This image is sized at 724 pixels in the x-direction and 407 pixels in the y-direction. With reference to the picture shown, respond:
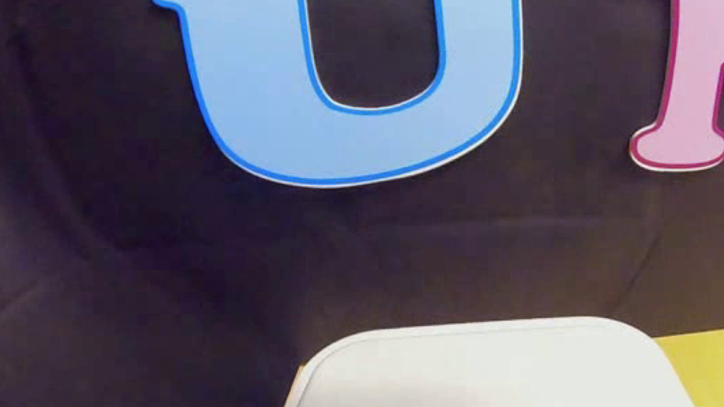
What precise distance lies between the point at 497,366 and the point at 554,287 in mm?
316

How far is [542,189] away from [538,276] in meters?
0.129

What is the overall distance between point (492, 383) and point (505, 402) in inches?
0.61

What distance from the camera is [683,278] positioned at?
44.7 centimetres

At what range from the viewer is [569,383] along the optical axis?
18.2 cm

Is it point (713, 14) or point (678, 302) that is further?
point (678, 302)

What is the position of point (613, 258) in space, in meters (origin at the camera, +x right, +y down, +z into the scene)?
(0.289, 0.062, 0.445)

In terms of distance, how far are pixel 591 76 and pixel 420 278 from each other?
0.304 meters

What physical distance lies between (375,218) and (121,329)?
395mm

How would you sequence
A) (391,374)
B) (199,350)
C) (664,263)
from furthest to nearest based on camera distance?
(199,350) > (664,263) > (391,374)

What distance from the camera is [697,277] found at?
0.443 metres

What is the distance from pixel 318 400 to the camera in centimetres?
21.3

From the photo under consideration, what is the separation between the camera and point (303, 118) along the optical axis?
0.389 meters

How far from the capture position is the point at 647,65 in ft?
1.084

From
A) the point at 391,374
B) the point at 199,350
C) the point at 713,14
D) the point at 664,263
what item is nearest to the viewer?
the point at 391,374

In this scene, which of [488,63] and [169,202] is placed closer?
[488,63]

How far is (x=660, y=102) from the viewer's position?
13.54 inches

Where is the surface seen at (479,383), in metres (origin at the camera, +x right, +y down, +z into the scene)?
(0.057, 0.102, 0.198)

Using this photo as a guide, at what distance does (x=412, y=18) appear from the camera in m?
0.345

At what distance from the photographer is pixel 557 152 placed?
1.281 feet

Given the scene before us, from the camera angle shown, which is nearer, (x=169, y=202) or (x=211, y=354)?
(x=169, y=202)

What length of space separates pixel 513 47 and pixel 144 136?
353 mm

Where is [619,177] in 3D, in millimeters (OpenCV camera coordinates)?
(253, -43, 393)
